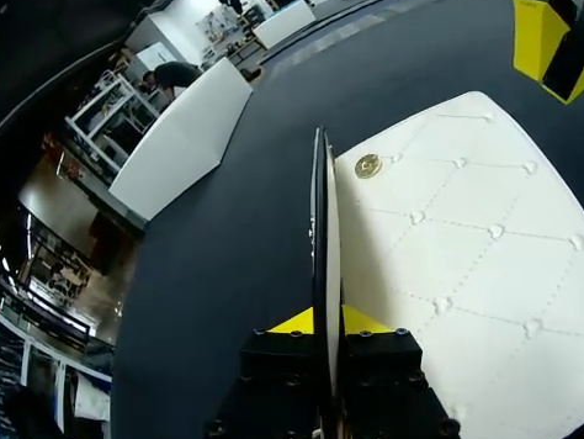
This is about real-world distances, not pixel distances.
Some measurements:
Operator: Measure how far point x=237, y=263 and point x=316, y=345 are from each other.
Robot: about 0.213 meters
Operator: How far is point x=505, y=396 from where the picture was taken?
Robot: about 0.077 meters
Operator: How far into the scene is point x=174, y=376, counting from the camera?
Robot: about 0.250 meters
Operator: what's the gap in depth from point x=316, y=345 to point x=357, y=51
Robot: about 0.375 meters
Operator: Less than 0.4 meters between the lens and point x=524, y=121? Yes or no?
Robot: yes
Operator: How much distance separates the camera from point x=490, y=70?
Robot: about 0.206 meters
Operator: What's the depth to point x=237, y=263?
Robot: about 0.287 meters
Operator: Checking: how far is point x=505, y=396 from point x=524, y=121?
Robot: about 0.223 meters
